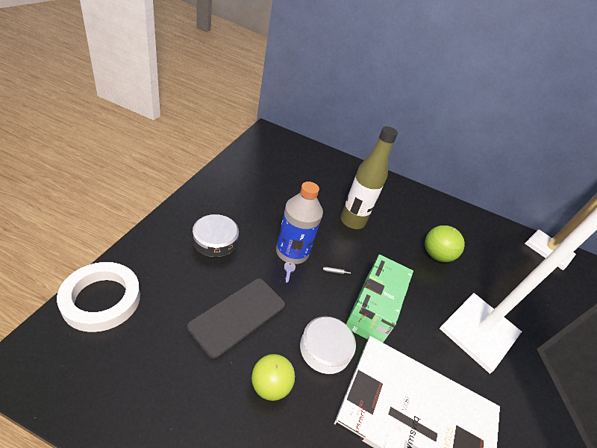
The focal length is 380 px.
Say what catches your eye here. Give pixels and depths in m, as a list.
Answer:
- can (327, 345): 0.585 m
- bottle (299, 225): 0.659 m
- phone (235, 318): 0.617 m

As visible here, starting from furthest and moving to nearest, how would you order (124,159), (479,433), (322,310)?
(124,159)
(322,310)
(479,433)

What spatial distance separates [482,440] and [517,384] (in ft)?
0.481

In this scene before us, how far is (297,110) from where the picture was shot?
1.031m

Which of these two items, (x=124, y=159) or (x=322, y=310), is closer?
(x=322, y=310)

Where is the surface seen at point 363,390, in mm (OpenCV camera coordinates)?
(96, 249, 566)

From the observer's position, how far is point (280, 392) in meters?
0.515

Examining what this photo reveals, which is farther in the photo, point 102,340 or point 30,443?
point 30,443

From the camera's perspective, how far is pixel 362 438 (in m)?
0.527

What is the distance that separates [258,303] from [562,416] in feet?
1.732

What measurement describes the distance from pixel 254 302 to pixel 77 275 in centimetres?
28.2

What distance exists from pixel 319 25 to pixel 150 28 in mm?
1422

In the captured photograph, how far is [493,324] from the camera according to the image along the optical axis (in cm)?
66.7

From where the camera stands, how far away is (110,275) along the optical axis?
24.50 inches

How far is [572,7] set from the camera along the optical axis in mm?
687

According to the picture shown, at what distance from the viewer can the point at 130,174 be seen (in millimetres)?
1896

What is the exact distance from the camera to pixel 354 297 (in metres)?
0.704

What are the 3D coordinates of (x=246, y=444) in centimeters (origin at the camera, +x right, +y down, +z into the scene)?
(-6.8, 29.0, 50.0)
